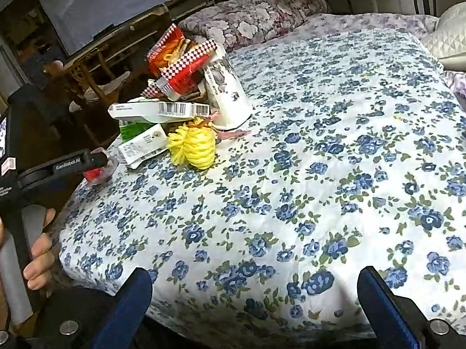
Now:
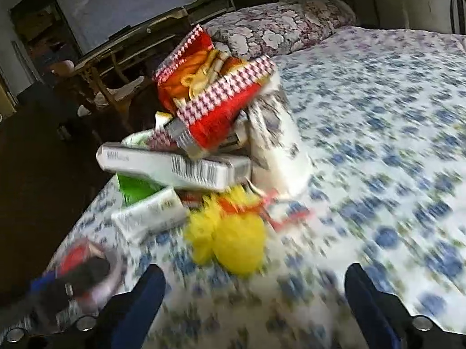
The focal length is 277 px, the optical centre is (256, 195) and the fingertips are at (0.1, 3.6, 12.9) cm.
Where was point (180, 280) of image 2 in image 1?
[164, 183]
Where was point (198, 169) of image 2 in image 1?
[174, 107]
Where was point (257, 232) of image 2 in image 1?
[208, 137]
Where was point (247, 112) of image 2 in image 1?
[203, 73]
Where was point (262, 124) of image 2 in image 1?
[212, 79]
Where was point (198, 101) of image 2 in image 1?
[173, 66]
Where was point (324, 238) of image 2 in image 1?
[253, 144]
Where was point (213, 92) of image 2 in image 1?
[181, 60]
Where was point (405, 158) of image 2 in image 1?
[316, 97]
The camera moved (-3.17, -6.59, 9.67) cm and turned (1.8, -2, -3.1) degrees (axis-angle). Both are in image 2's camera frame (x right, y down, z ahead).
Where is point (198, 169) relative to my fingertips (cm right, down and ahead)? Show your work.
In image 1: (174, 107)
Lens distortion: too large to triangulate
Depth by eye: about 15.8 cm
Right of the camera = (x - centre x) * depth / focal length = (198 - 256) * 15.8 / 277 = -3.3 cm
Down from the camera = (y - centre y) * depth / focal length = (169 - 195) * 15.8 / 277 = -1.5 cm
Offset = (right, down, depth) - fingertips = (-3.3, -1.5, 15.8) - (0.1, 3.6, 12.9) = (-3.4, -5.1, 2.9) cm
Between the fingers? no
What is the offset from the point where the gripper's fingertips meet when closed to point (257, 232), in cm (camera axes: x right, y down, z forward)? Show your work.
In image 1: (208, 137)
Lens distortion: small
Without the rotation = (208, 137) rotated by (-1.8, 2, 3.1) degrees = (221, 144)
Parallax in y = 144 - 232 = -88 px
Pixels from centre = 144 - 195 = -51 px
Depth = (focal length * move down - pixels from centre * move ahead) / parallax = (277 * (-6.59) - (-51) * 9.67) / (-88) = (-1825.43 - (-493.17)) / (-88) = -1332.26 / (-88) = 15.1 cm
Right of the camera = (x - centre x) * depth / focal length = (257 - 256) * 15.1 / 277 = 0.1 cm
Down from the camera = (y - centre y) * depth / focal length = (232 - 195) * 15.1 / 277 = 2.0 cm
Offset = (right, down, depth) - fingertips = (0.1, 2.0, 15.1) - (0.1, 3.6, 12.9) = (0.0, -1.6, 2.2) cm
Between the fingers? no
